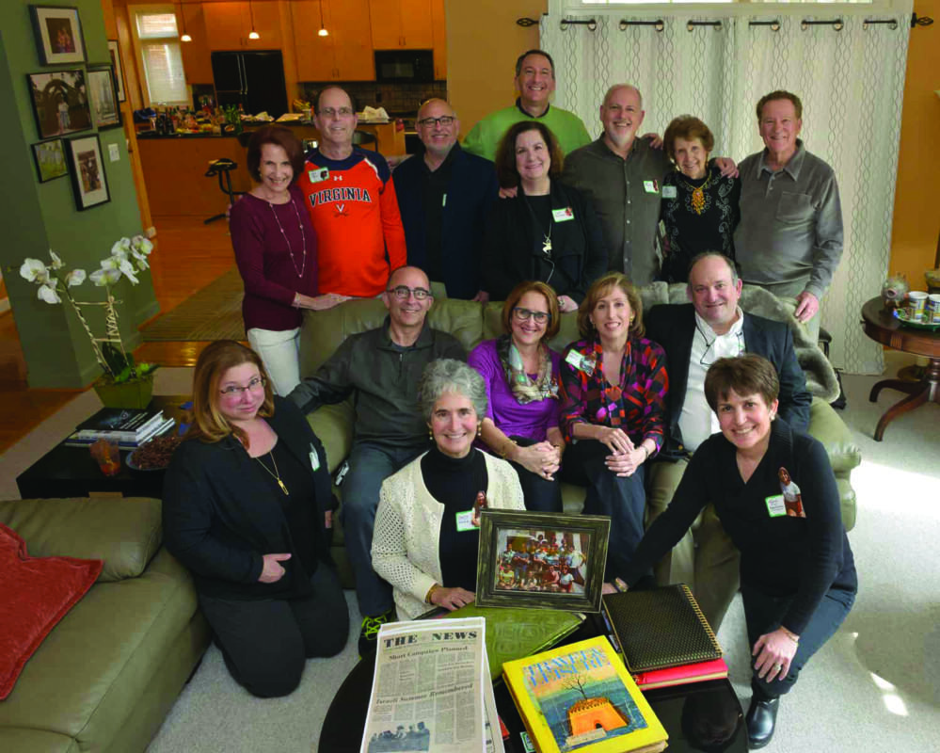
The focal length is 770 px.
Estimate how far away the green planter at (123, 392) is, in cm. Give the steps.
Opposite edges: (94, 389), (153, 384)
Physical size ≈ 24.0 cm
Size in the image = √((153 − 94)² + (389 − 384)²) = 59 px
Distance = focal length × physical size ÷ size in the image = 770 × 24.0 ÷ 59 = 313.2 cm
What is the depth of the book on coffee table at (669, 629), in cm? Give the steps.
Opposite edges: (611, 639), (708, 622)
Physical size ≈ 23.7 cm
Size in the image = √((708 − 611)² + (639 − 622)²) = 98 px
Distance = focal length × physical size ÷ size in the image = 770 × 23.7 ÷ 98 = 186.2 cm
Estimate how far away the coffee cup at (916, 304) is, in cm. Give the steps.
Opposite edges: (918, 291), (913, 321)
Physical size ≈ 14.4 cm
Size in the image = √((918 − 913)² + (321 − 291)²) = 30 px
Distance = focal length × physical size ÷ size in the image = 770 × 14.4 ÷ 30 = 369.6 cm
